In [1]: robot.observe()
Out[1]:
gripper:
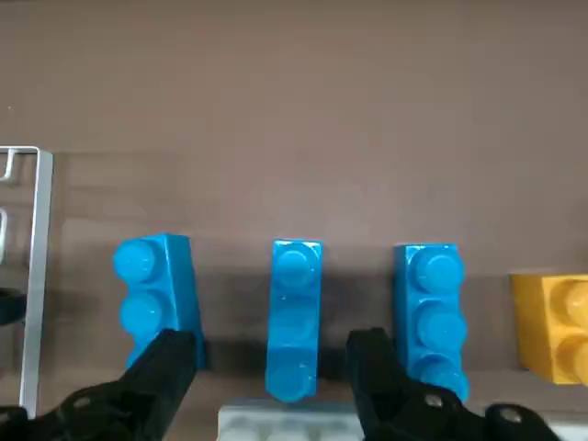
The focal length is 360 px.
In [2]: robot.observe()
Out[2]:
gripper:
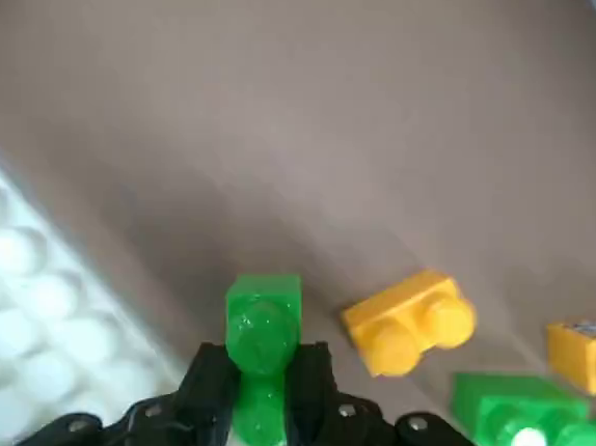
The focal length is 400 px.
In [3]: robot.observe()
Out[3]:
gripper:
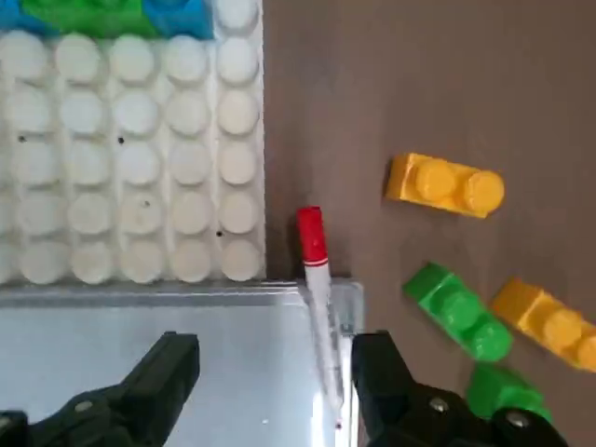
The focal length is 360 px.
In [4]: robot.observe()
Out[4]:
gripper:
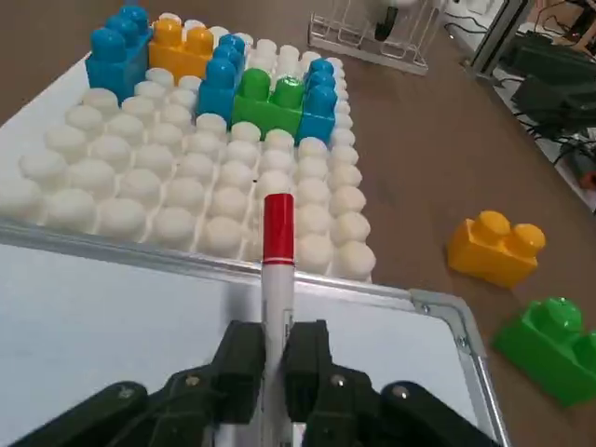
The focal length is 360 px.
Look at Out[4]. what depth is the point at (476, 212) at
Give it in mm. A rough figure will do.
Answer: 399 mm
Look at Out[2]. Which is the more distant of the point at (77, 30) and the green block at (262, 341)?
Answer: the point at (77, 30)
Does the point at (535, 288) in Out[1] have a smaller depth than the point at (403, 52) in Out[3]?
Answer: yes
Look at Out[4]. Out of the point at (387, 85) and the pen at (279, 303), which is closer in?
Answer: the pen at (279, 303)
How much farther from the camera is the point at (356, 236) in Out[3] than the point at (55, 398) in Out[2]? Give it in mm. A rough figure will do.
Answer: 63 mm
